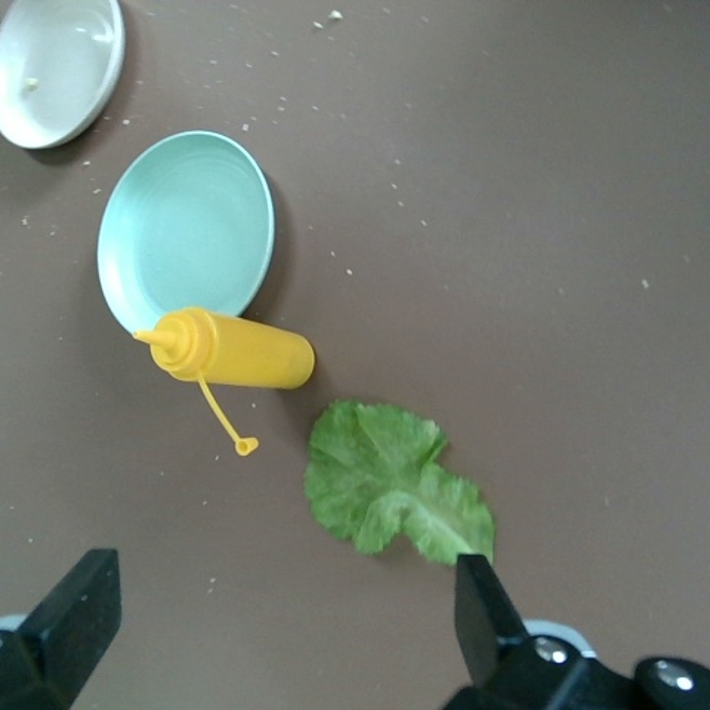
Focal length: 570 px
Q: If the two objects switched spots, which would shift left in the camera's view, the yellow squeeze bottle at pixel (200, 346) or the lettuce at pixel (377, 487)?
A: the lettuce
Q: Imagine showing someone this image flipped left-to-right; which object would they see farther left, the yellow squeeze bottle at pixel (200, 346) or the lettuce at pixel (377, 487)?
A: the lettuce
